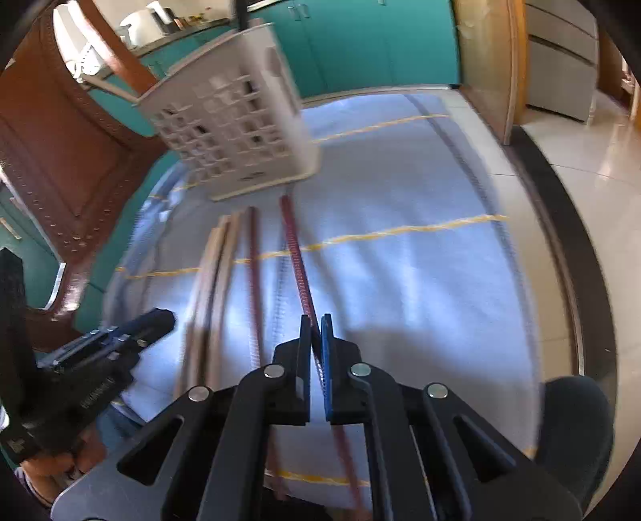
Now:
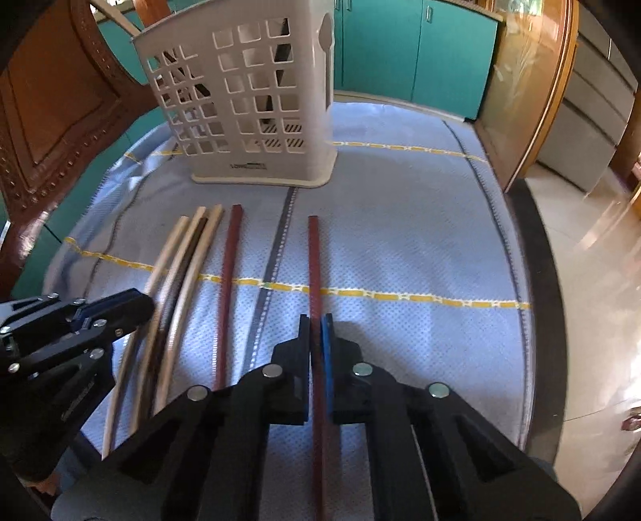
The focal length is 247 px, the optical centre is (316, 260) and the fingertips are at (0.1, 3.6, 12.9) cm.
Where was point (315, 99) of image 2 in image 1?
[281, 113]
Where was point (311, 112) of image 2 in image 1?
[282, 123]
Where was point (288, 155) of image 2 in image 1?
[278, 159]
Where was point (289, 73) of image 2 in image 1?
[259, 100]
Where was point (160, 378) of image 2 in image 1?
[209, 358]
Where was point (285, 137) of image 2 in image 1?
[271, 146]
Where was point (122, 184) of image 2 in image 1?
[154, 219]
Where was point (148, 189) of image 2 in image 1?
[177, 217]
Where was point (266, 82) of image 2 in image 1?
[244, 111]
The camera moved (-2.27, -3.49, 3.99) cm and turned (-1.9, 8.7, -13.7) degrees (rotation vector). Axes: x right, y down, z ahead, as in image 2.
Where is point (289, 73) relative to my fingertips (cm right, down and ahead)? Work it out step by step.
Match in image 1: (259, 100)
Lens distortion: noticeable, but triangulation still works here
Without the rotation = (259, 100) rotated by (1.9, -8.7, 13.7) degrees = (260, 68)
Shift in x = 260 - 289 = -29 px
Pixels from centre = 260 - 316 = -56 px
Depth = (focal length × move right - pixels from centre × move ahead) / shift = (247 × (-2.27) - (-56) × 3.99) / (-29) = (-560.69 - (-223.44)) / (-29) = -337.25 / (-29) = 11.6 cm
Right of the camera ≈ -1.7 cm
Down from the camera ≈ -11.1 cm
From the fingertips = (right, down, depth) - fingertips = (-1.7, -11.1, 11.6) - (0.1, 3.6, 12.9) = (-1.8, -14.7, -1.3) cm
Would the fingertips close on that exact spot? no
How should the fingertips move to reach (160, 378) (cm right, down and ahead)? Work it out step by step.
Match in image 1: (209, 358)
Lens distortion: too large to triangulate
Depth by eye ≈ 11.0 cm
Right of the camera ≈ -9.0 cm
Down from the camera ≈ 6.9 cm
From the fingertips = (right, down, depth) - fingertips = (-9.0, 6.9, 11.0) - (0.1, 3.6, 12.9) = (-9.1, 3.3, -1.9) cm
Would the fingertips close on that exact spot? no
